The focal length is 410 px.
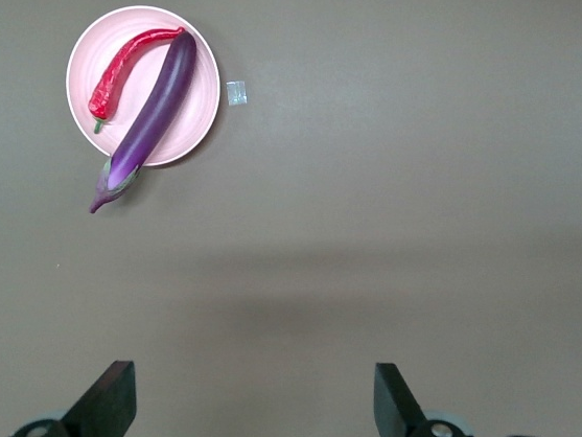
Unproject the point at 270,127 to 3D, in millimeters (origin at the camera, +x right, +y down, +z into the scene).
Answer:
(-28, -122, 539)

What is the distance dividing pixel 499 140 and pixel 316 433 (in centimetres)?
48.6

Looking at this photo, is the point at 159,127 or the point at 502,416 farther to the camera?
the point at 502,416

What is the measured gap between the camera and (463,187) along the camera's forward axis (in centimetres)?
54.6

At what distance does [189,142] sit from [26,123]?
9.11 inches

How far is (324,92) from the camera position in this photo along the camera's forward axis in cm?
53.3

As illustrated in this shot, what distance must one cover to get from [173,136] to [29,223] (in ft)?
0.80

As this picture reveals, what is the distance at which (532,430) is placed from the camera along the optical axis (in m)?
0.59

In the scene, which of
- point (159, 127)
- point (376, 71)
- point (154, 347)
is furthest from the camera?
point (154, 347)

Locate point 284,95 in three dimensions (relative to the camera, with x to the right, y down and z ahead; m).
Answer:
(-0.009, -0.162, 0.534)

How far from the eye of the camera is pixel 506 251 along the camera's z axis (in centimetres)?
55.6

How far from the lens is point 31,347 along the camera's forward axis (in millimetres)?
583

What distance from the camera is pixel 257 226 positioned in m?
0.56

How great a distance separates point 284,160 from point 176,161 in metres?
0.15

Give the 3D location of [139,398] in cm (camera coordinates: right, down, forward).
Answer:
(-22.4, 26.7, 59.1)

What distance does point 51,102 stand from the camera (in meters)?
0.54

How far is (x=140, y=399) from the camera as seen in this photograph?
592 millimetres

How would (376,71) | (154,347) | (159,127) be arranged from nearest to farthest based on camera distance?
(159,127)
(376,71)
(154,347)

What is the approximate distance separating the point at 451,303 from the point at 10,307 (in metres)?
0.63

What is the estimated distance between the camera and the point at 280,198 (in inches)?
21.68

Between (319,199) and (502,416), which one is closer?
(319,199)

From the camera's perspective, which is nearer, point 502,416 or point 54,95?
point 54,95

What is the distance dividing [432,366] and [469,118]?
34.7 centimetres
